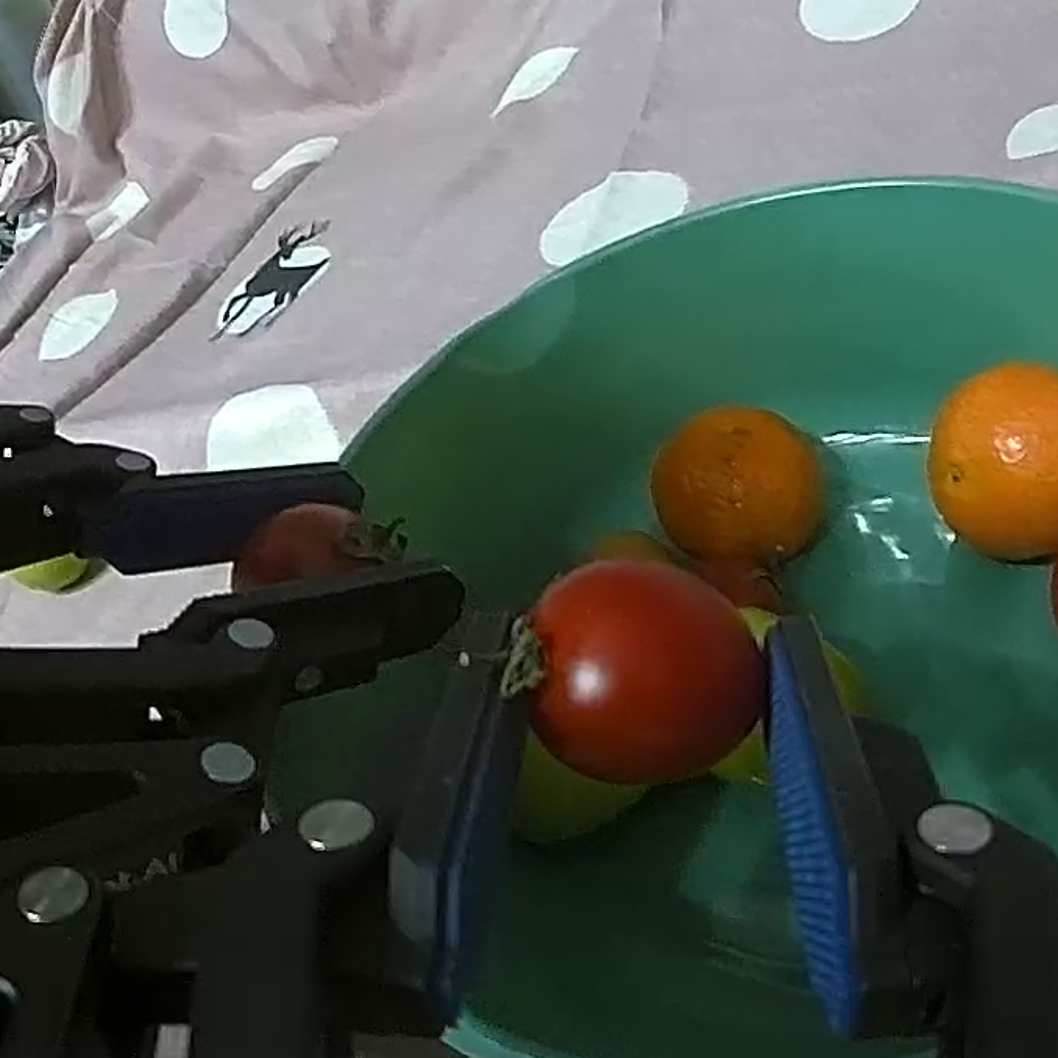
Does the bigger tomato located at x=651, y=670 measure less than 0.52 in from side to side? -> No
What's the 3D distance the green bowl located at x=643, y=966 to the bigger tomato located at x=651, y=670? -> 4.0 in
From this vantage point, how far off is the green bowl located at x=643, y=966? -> 6.5 in
